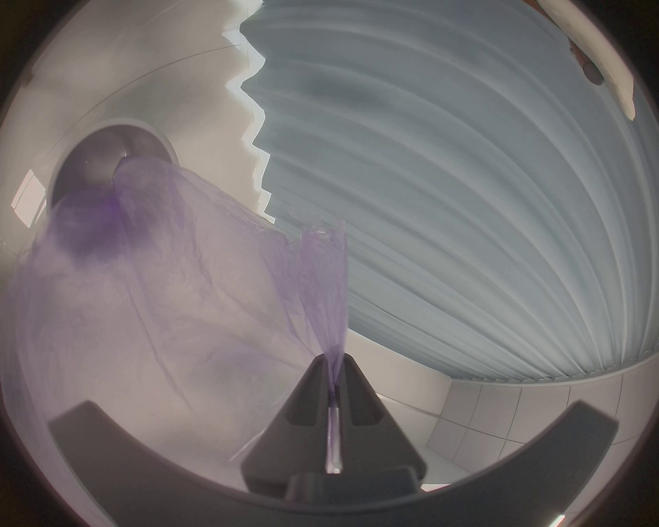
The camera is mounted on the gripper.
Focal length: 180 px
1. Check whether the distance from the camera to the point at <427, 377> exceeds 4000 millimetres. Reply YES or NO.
NO
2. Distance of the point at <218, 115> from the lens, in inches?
15.7
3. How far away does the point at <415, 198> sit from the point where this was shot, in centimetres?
48.8
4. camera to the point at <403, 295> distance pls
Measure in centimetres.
96.6
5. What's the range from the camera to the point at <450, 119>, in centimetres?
28.3
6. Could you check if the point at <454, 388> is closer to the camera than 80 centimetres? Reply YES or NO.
NO
